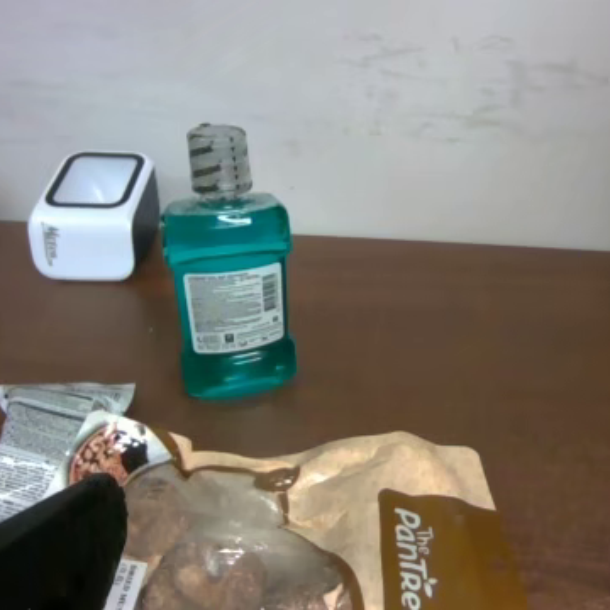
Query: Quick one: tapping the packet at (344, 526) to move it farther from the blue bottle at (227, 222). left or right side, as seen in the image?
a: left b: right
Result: a
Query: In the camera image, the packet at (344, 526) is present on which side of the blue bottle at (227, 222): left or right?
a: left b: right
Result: b
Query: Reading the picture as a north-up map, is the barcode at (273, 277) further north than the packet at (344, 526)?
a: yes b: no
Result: a
